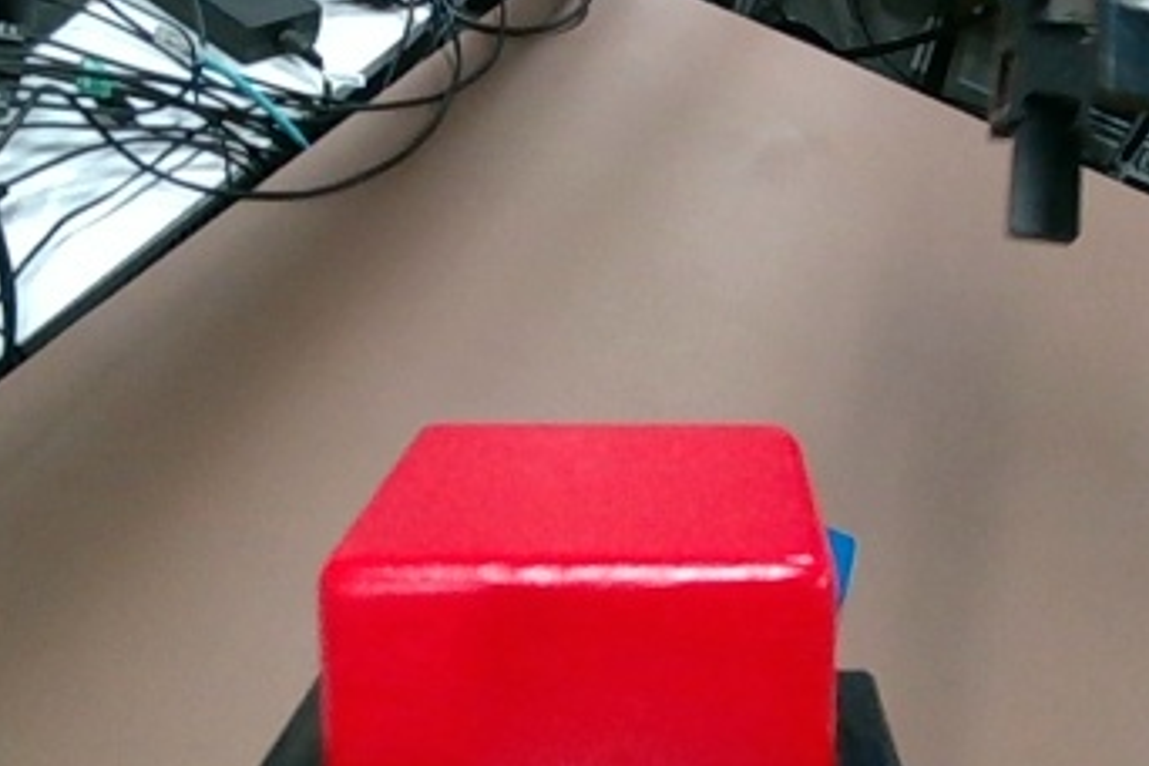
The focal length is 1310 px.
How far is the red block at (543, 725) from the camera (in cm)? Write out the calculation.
Physical size ≈ 4.8 cm
Edge pixels: (327, 725), (834, 725)
Apparent size = 834 − 327 = 507 px
Depth = focal length × physical size / apparent size = 1310 × 4.8 / 507 = 12.4 cm
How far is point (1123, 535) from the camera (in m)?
0.903
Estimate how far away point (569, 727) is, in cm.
12.3
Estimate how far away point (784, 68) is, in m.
1.369
